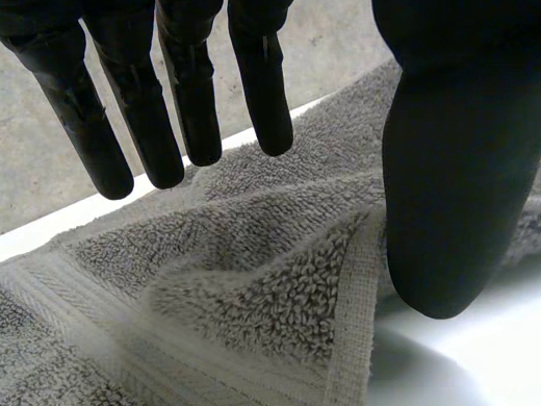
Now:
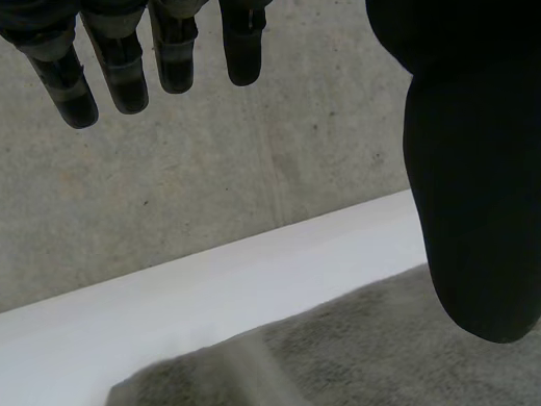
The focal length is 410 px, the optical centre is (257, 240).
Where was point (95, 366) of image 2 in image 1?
out of view
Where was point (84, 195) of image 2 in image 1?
out of view
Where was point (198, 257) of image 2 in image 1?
[53, 216]
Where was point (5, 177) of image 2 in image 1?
out of view
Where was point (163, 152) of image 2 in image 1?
out of view
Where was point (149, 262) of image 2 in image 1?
out of view
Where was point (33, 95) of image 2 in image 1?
out of view
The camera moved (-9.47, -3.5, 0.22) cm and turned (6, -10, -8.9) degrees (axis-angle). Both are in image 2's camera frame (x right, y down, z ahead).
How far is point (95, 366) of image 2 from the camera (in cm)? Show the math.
In image 1: out of view, so can't triangulate
Estimated depth: about 35.4 cm
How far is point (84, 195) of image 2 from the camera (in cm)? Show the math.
In image 1: out of view, so can't triangulate
Estimated depth: about 60.0 cm
